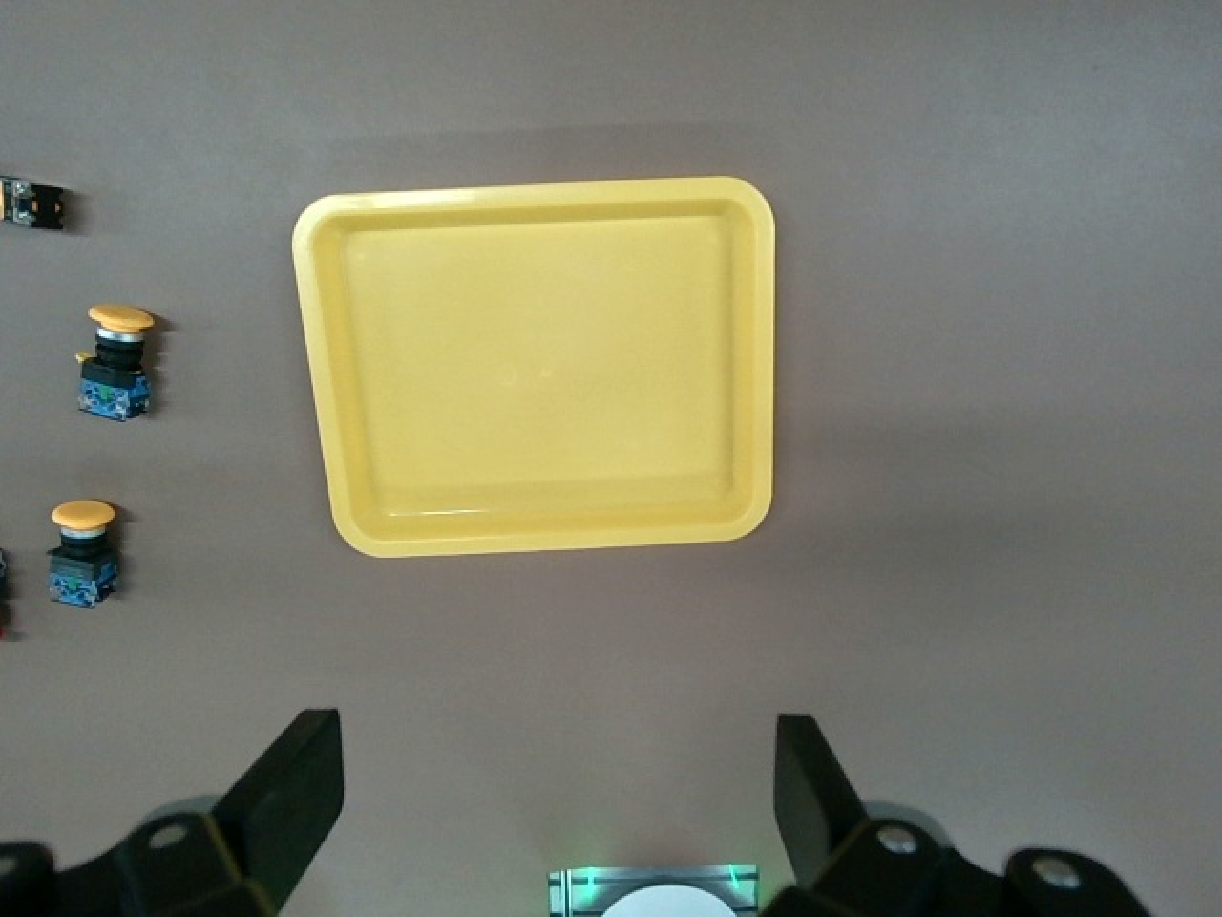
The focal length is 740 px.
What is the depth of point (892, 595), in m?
0.61
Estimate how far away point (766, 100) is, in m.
0.51
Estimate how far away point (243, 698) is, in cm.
62.7
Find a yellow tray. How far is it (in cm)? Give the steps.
Pixel: (321, 379)
Opposite edges: (312, 378), (773, 356)
Size in the image = sqrt((773 - 312)^2 + (378 - 356)^2) = 462 px
Real size: about 33.4 cm
Distance from the camera = focal length * real size / size in the image = 740 * 33.4 / 462 = 53.5 cm
